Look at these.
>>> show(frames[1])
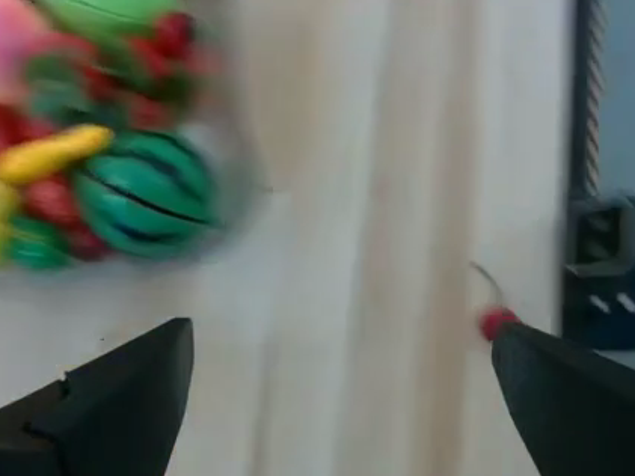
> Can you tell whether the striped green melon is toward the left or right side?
Left
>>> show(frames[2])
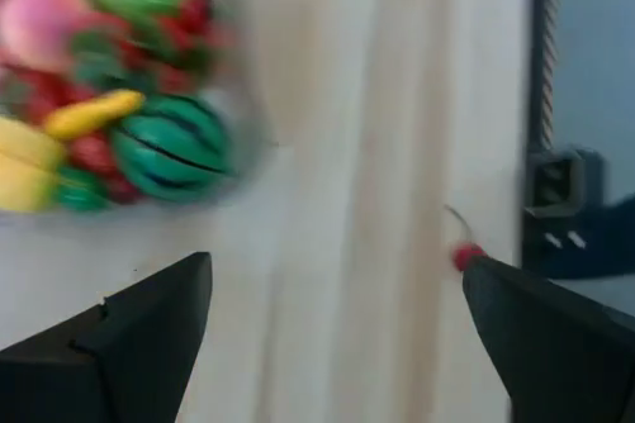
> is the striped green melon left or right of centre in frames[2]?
Left
